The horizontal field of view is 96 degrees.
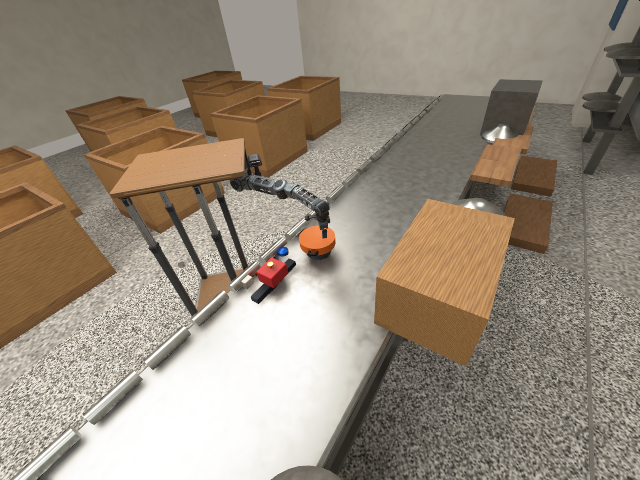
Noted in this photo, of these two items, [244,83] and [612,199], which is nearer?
[612,199]

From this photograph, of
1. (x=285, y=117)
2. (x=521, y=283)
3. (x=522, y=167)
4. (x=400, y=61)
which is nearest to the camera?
(x=521, y=283)

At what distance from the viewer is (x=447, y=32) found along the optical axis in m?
6.514

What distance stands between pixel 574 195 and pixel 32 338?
6072mm

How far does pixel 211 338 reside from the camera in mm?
1486

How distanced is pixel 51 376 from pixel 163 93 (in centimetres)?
946.6

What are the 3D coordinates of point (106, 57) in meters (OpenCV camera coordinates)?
(-5.777, -4.938, 7.769)

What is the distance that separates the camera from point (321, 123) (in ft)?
19.129

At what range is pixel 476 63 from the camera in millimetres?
6547

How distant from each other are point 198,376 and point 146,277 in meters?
2.243

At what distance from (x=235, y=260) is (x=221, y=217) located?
96.9cm

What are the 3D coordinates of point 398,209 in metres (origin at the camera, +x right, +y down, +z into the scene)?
(0.607, -0.236, 2.222)

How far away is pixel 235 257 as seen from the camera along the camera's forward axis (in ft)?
10.674

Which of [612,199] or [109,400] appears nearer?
[109,400]

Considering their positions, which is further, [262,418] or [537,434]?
[537,434]

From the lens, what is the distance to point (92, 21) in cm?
732.5

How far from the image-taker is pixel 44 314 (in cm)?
278.1

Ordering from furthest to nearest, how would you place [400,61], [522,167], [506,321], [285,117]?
[400,61] > [285,117] > [522,167] > [506,321]

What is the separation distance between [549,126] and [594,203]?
2.664 m

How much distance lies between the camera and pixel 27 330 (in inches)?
106.55

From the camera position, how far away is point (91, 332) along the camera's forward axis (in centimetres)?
263.0

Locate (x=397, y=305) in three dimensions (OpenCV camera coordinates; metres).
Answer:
(0.346, 0.292, 1.281)

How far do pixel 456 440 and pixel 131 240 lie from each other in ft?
13.057
